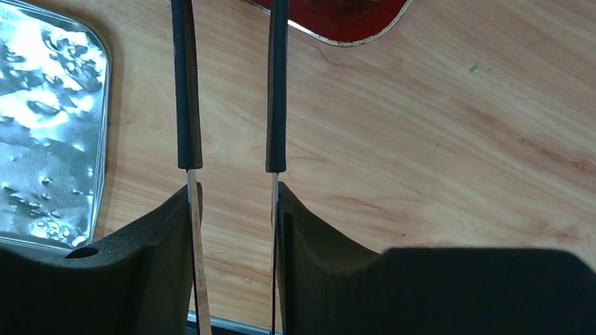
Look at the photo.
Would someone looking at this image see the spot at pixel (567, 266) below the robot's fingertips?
yep
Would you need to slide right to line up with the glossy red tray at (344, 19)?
yep
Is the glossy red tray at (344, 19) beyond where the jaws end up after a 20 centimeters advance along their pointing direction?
nope
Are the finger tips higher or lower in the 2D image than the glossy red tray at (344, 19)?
lower
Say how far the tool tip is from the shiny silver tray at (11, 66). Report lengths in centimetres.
15.3 centimeters
